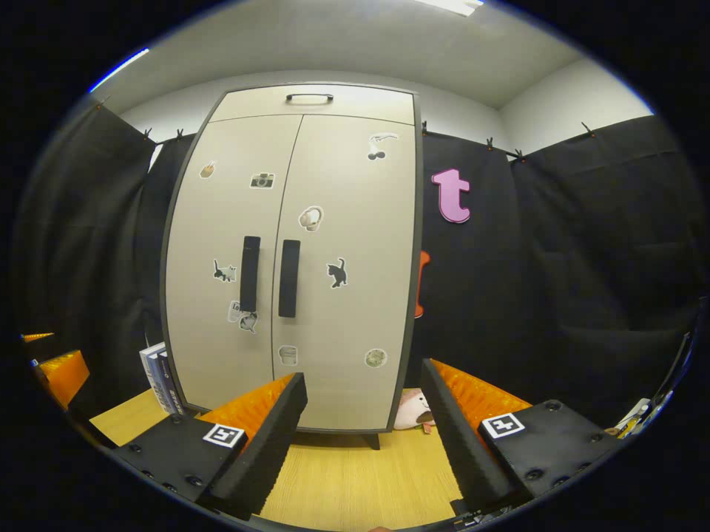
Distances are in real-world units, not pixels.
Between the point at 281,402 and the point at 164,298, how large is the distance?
0.50 m

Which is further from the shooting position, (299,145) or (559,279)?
(559,279)

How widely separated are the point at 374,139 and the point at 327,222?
247 mm

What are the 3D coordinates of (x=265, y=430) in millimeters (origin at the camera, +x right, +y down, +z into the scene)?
(-42, 85, 78)

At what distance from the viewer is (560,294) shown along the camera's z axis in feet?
2.46

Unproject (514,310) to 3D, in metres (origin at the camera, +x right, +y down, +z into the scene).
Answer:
(0.803, 0.251, 0.976)

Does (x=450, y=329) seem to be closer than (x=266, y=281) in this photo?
No

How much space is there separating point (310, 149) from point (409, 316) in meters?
0.45

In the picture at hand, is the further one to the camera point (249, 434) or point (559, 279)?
point (559, 279)

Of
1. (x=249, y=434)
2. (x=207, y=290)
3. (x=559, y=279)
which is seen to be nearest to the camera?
(x=249, y=434)

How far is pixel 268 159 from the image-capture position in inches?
17.81

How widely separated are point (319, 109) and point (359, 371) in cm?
68.8

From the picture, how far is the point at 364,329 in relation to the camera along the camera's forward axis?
1.471ft

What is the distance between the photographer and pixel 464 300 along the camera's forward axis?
0.99 metres

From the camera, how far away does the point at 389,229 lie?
454 mm

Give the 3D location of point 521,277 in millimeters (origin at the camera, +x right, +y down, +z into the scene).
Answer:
(843, 60, 986)

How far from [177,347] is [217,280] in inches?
8.93

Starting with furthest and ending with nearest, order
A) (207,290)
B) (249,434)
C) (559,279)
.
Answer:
(559,279)
(207,290)
(249,434)

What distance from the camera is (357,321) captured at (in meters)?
0.45

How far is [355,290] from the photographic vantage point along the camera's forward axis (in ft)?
1.47

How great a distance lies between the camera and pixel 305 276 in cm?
44.2

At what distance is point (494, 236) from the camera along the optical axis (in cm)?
99.4

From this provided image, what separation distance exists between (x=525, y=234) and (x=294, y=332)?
115.8cm
